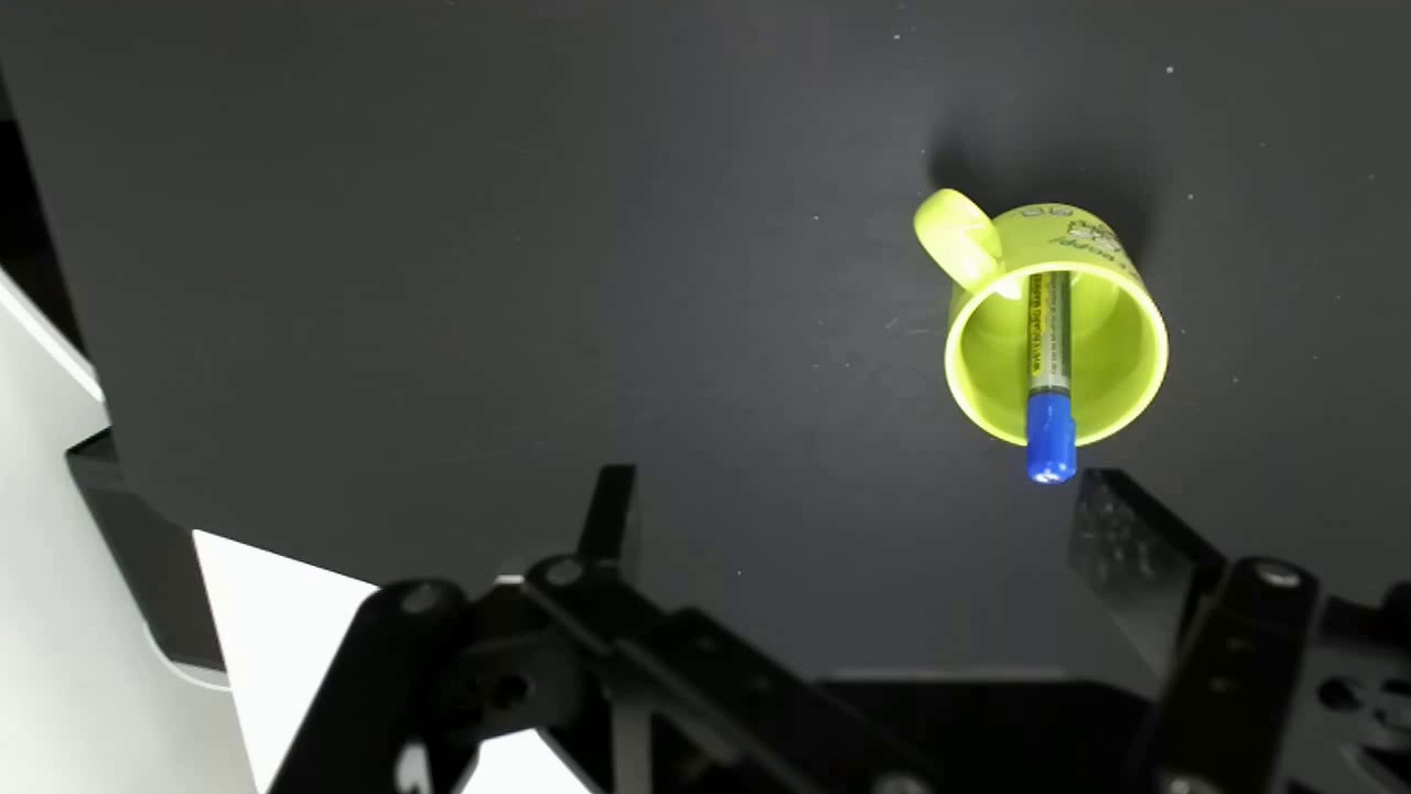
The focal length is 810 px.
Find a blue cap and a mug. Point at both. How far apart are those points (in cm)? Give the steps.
Blue cap: pixel (1051, 428), depth ≈ 34.7 cm
Mug: pixel (1041, 238), depth ≈ 35.5 cm
Difference across the image ≈ 8.3 cm
Depth difference = 35.5 - 34.7 = 0.8 cm
Total distance = √(difference across the image² + depth difference²) = √(8.3² + 0.8²) = 8.3 cm
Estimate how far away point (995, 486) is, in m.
0.49
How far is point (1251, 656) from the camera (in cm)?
9.0
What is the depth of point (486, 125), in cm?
46.6
